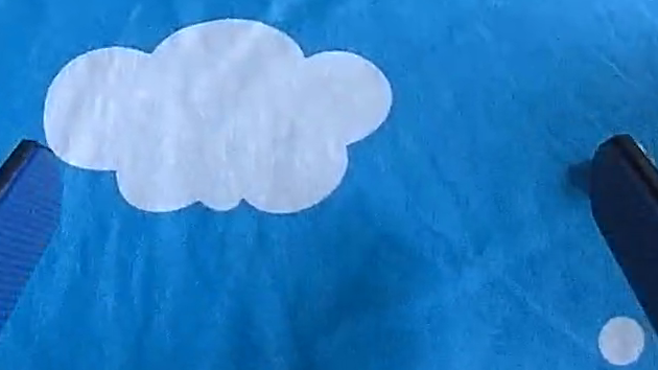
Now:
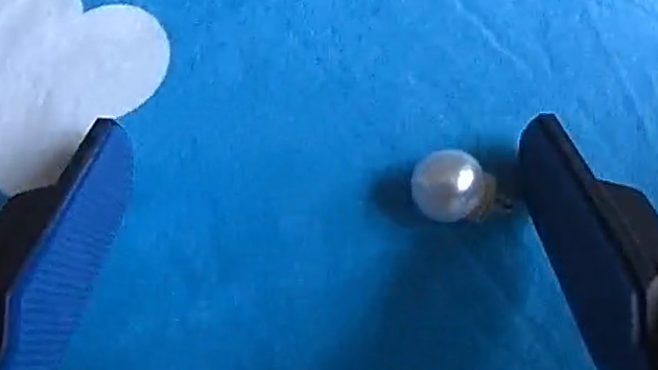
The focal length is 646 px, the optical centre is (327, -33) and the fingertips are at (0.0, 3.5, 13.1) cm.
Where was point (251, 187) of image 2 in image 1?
[481, 183]
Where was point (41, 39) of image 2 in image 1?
[270, 80]
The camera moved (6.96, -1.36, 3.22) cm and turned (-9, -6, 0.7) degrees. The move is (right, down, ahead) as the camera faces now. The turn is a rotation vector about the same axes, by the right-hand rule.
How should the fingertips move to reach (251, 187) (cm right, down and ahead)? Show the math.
Same point in image 1: (481, 183)
Lens distortion: significant, but it mostly cancels in the depth
Corrected for the turn = (481, 183) rotated by (9, 6, -0.7) degrees = (549, 77)
Disparity in x = 549 - 251 = 298 px
Pixels from centre = 549 - 327 = 222 px
Depth = (focal length × move right - pixels from centre × move ahead) / disparity = (646 × 6.96 - 222 × 3.22) / 298 = (4496.16 - 714.84) / 298 = 3781.32 / 298 = 12.7 cm
Right of the camera ≈ -1.6 cm
Down from the camera ≈ 4.5 cm
Offset = (right, down, depth) - fingertips = (-1.6, 4.5, 12.7) - (0.0, 3.5, 13.1) = (-1.6, 1.0, -0.4) cm
Between the fingers? yes
